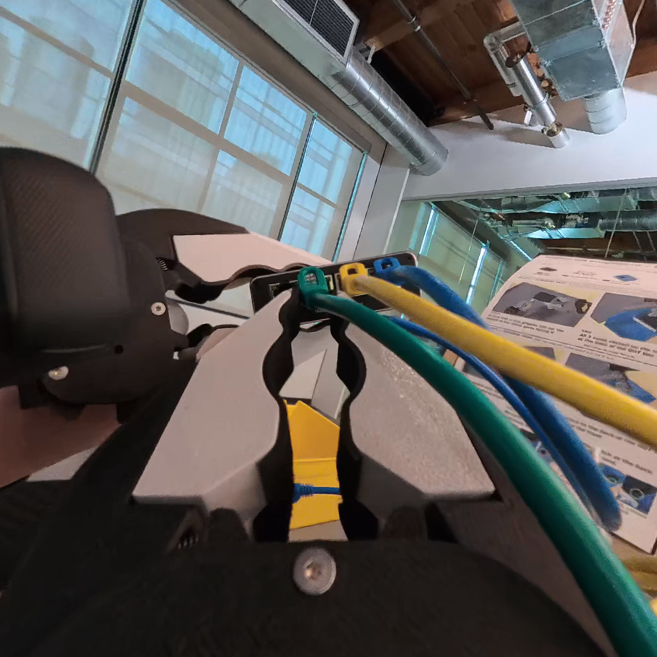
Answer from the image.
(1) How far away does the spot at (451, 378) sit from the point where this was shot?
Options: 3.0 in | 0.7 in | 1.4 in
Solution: 3.0 in
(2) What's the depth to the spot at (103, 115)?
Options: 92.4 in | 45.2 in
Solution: 92.4 in
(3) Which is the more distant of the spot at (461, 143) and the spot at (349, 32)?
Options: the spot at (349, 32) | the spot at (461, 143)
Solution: the spot at (461, 143)
